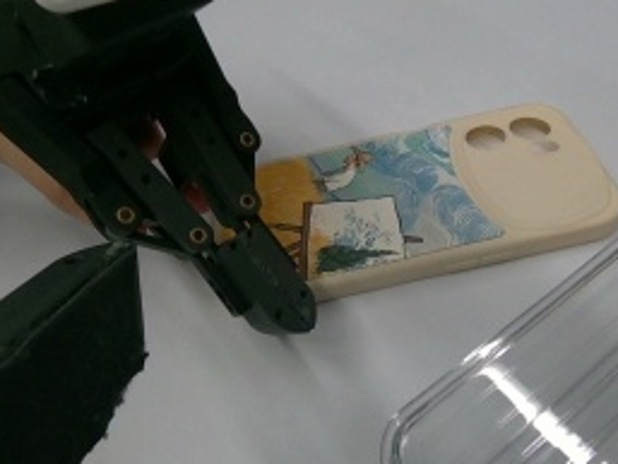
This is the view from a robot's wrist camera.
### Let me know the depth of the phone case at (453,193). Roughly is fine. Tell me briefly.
22 centimeters from the camera.

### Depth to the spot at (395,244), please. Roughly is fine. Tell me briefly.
21 centimeters or so.

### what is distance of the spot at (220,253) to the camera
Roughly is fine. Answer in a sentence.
The camera is 17 centimeters from the spot at (220,253).

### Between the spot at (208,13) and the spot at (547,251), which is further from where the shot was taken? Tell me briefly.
the spot at (208,13)

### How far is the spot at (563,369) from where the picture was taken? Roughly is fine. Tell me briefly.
Approximately 17 centimeters.

